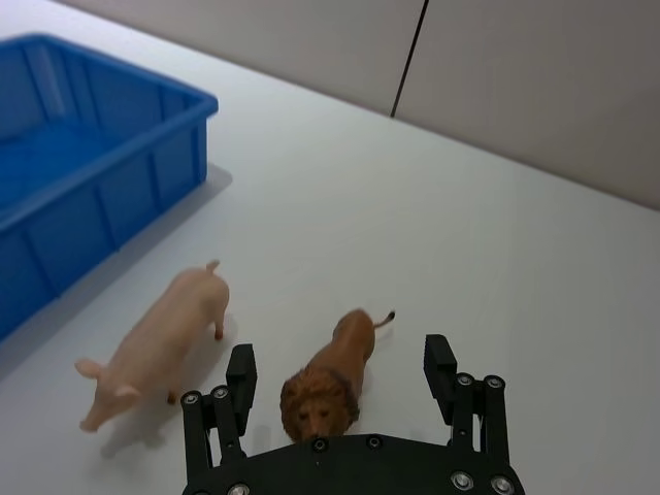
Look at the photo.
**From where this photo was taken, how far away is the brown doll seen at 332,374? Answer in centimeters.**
17.5 cm.

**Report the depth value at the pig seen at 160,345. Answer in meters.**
0.179 m.

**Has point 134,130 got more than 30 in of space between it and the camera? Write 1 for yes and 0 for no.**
0

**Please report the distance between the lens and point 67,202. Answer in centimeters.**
20.9 cm.

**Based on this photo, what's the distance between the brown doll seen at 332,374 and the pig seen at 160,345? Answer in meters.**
0.077 m.

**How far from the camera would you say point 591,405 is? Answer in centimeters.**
25.1 cm.

